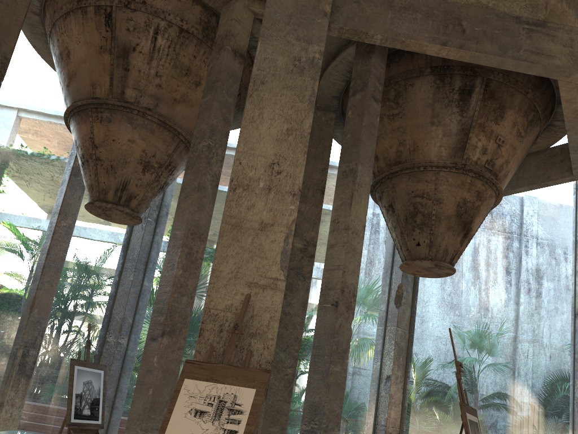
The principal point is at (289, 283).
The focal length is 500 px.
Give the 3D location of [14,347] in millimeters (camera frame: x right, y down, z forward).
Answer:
(-4479, 1039, 8107)

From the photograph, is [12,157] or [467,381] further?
[467,381]

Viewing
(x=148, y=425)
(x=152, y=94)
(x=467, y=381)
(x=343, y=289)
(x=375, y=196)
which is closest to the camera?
(x=148, y=425)

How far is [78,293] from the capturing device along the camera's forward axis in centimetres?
3646

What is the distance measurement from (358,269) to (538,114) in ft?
12.5

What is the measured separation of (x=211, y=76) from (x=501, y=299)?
4878cm

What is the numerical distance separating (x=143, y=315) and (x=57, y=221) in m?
26.8

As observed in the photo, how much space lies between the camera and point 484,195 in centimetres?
710

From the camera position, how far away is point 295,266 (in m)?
7.87

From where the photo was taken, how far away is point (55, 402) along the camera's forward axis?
37.1 m

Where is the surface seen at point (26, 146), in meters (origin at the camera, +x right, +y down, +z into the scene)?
(-21.26, -11.14, 40.23)

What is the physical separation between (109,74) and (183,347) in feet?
12.7

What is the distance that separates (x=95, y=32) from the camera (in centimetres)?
655

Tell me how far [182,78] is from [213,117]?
4.21 ft

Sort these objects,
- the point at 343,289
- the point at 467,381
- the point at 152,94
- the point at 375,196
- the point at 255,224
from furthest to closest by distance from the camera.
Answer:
1. the point at 467,381
2. the point at 375,196
3. the point at 152,94
4. the point at 343,289
5. the point at 255,224

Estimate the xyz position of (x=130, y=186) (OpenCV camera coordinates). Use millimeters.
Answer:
(-2230, -1370, 6987)

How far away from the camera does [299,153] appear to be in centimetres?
441

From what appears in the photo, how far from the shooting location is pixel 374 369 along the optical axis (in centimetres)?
3926

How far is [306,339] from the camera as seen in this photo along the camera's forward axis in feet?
146

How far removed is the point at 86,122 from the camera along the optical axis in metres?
6.84

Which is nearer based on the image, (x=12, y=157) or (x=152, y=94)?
(x=152, y=94)

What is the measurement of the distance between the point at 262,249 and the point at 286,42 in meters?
2.05

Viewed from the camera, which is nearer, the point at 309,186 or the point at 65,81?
the point at 65,81
